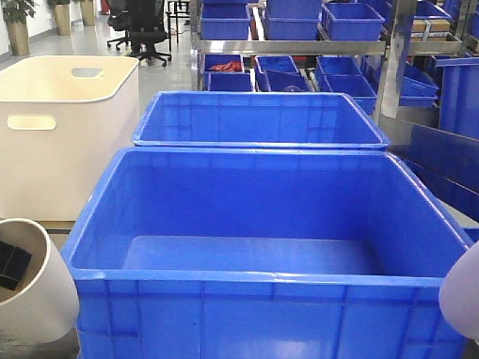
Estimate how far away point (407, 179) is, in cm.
64.3
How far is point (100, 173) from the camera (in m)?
0.79
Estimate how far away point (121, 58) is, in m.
1.05
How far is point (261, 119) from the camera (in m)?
1.04
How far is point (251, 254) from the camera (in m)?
0.74
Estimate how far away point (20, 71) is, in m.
0.99
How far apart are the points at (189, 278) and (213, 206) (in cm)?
32.5
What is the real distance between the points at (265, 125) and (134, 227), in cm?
43.5
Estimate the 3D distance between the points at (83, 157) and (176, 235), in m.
0.20
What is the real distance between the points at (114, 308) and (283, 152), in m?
0.37
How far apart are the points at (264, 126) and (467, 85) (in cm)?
40.9
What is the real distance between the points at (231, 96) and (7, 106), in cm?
47.9
